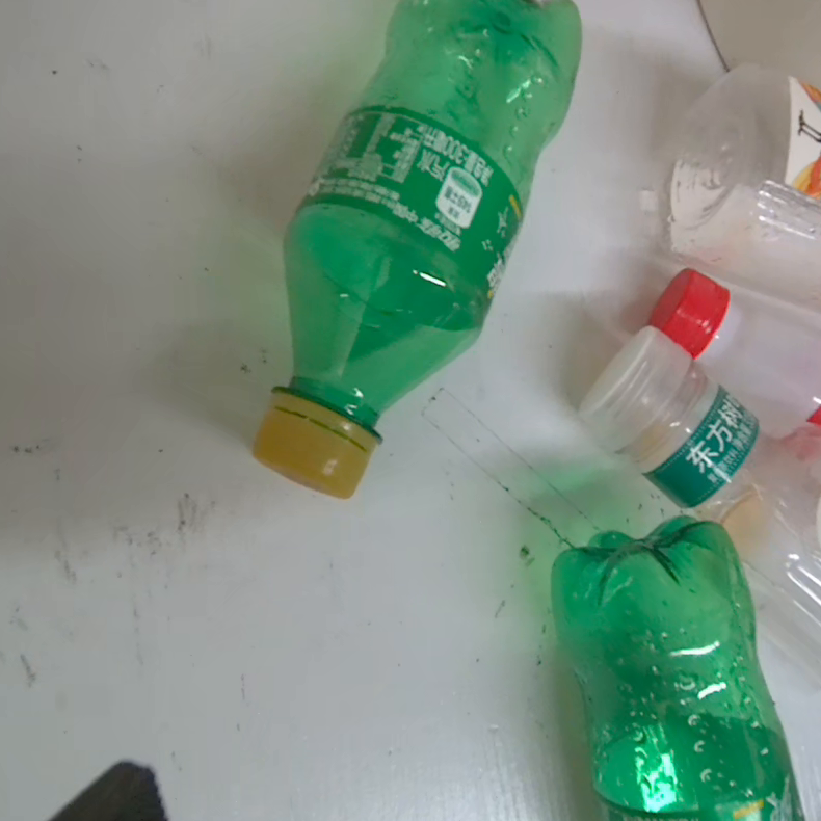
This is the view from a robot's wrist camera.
Q: Which is narrower when measured in real life, the green yellow-capped plastic bottle at (405, 224) or the yellow cap at (315, 446)?
A: the yellow cap
Q: In the camera image, is the yellow cap at (315, 446) up or down from the green yellow-capped plastic bottle at (405, 224)?
A: down
